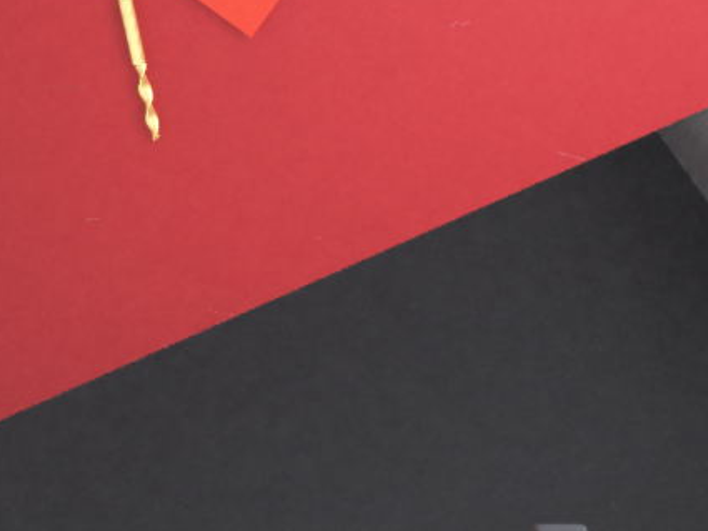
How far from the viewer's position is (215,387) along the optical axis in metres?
0.924

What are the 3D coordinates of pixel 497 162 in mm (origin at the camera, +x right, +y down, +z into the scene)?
(79, -57, 425)

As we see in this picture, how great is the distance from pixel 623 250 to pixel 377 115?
0.439 meters

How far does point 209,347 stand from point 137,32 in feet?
2.208

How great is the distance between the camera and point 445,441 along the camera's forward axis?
0.692 metres

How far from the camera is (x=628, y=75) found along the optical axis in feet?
1.300

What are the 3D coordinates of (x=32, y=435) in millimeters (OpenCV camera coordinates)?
(-465, 246, 1056)

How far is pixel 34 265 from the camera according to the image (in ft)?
1.504

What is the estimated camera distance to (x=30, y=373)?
0.517 m

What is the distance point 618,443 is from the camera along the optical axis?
1.999 feet

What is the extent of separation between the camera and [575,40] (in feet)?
1.258

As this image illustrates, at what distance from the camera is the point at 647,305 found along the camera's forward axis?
0.695m

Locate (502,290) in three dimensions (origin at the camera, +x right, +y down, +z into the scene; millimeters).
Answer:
(155, 27, 800)

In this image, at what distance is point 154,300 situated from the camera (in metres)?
0.479
